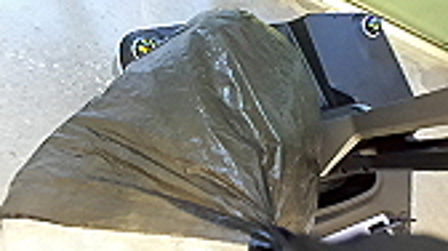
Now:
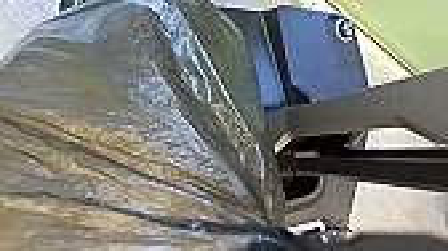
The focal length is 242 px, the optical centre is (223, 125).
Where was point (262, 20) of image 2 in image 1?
[289, 30]
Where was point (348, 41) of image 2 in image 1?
[376, 36]
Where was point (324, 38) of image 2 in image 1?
[352, 38]
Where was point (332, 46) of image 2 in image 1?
[361, 44]
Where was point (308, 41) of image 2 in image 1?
[337, 43]
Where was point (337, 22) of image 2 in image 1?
[362, 20]
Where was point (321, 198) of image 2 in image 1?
[380, 194]
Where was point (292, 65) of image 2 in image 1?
[327, 68]
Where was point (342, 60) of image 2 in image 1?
[373, 54]
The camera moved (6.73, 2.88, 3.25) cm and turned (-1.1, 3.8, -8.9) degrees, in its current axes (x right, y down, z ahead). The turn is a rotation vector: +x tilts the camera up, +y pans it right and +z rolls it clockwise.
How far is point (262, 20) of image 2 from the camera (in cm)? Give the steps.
In image 1: (289, 30)
Lens distortion: small
Corrected for the turn = (289, 30) rotated by (1.1, -3.8, 8.9) degrees = (287, 36)
Parallax in x = 287 − 262 = 25 px
Pixels from centre = 287 − 223 = 64 px
Depth = (focal length × move right − pixels from centre × move ahead) / parallax = (242 × 6.73 − 64 × 3.25) / 25 = (1628.66 − 208) / 25 = 1420.66 / 25 = 56.8 cm
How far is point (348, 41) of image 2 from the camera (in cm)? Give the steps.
In image 1: (376, 36)
Lens distortion: small
Corrected for the turn = (376, 36) rotated by (1.1, -3.8, 8.9) degrees = (367, 57)
Parallax in x = 367 − 348 = 19 px
Pixels from centre = 367 − 223 = 144 px
Depth = (focal length × move right − pixels from centre × move ahead) / parallax = (242 × 6.73 − 144 × 3.25) / 19 = (1628.66 − 468) / 19 = 1160.66 / 19 = 61.1 cm
